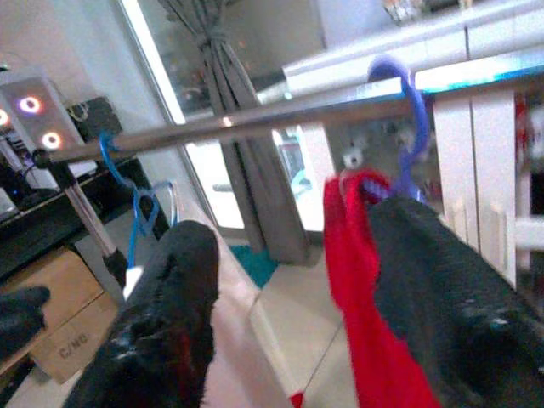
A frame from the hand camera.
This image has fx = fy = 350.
### Can you tell how far point column 510, row 111 is from the camera?
23.7 inches

### depth from camera for point column 263, row 184
52.6 inches

### Which one is farther, camera-wise: point column 68, row 380 or point column 496, row 222?
Point column 68, row 380

### How far is point column 495, row 145 from me, looking through this camera?
25.1 inches

